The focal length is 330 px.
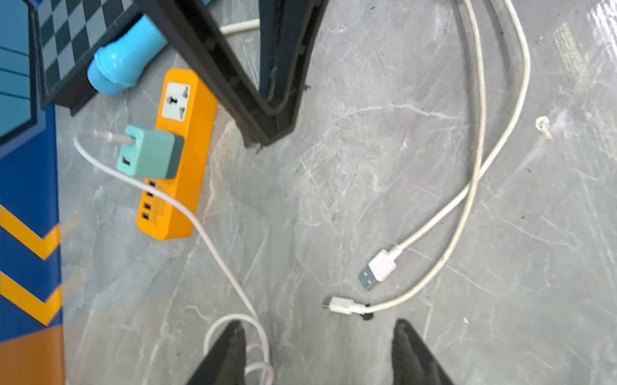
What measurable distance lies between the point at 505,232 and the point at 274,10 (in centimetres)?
19.2

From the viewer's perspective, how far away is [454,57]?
0.225 meters

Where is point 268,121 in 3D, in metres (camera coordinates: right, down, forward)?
(-0.014, -0.024, 0.117)

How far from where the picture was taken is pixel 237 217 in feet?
1.059

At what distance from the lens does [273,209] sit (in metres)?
0.302

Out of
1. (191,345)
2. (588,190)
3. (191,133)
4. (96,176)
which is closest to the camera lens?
(588,190)

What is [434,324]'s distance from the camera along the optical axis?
0.769 feet

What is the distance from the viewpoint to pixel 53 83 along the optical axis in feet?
1.433

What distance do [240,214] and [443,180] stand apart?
0.186m

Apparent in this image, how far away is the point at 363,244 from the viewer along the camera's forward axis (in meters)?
0.260

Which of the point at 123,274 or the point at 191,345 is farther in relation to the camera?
the point at 123,274

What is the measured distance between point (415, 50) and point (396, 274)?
0.158m

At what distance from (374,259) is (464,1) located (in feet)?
0.605

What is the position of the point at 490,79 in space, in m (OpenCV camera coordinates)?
(0.125, -0.073, 0.214)

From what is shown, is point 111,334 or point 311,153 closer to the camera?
point 311,153

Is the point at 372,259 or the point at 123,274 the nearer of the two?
the point at 372,259

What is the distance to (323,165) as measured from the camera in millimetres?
277

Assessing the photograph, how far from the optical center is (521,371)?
209mm

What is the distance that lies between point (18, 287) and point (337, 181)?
47.4 centimetres

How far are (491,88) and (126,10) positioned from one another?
384 millimetres

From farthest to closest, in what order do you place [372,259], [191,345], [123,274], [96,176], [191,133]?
1. [96,176]
2. [123,274]
3. [191,345]
4. [191,133]
5. [372,259]

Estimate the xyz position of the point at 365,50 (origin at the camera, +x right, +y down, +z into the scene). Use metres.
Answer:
(0.047, -0.110, 0.258)

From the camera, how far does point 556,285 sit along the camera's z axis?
19.9cm
